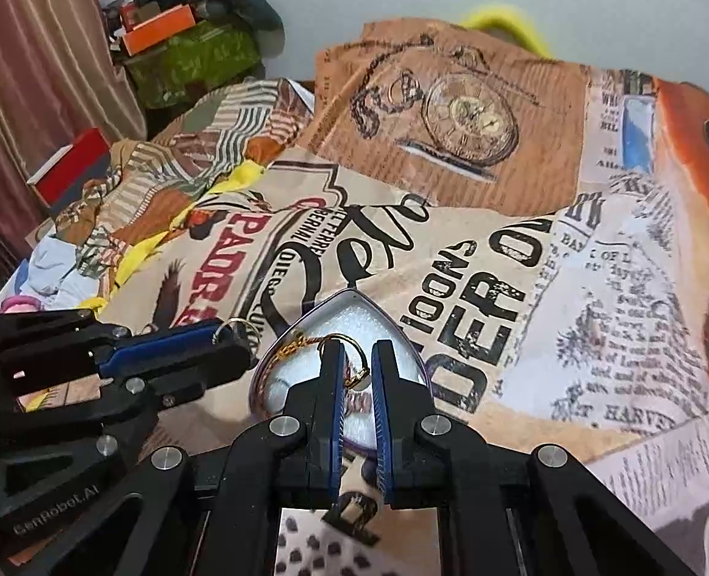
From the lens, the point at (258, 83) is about 86.1 centimeters away.
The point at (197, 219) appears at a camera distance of 32.6 centimeters.
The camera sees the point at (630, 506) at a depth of 12.3 centimeters.
